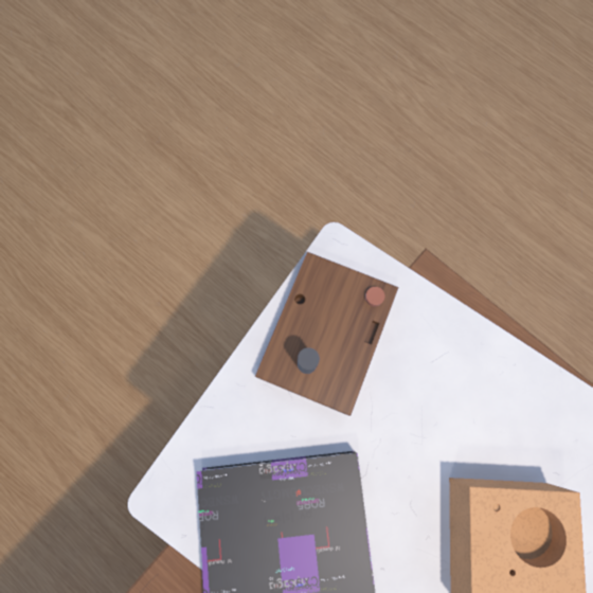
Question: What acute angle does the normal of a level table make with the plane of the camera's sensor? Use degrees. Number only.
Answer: 78

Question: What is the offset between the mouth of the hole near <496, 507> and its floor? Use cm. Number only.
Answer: 0.3

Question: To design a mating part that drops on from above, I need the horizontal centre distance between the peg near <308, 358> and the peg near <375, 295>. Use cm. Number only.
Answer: 8.7

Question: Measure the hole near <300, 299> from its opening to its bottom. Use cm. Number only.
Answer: 1.8

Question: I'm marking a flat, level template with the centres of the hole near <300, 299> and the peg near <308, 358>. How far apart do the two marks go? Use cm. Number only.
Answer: 6.0

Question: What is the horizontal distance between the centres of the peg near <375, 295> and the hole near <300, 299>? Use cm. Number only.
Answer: 6.8

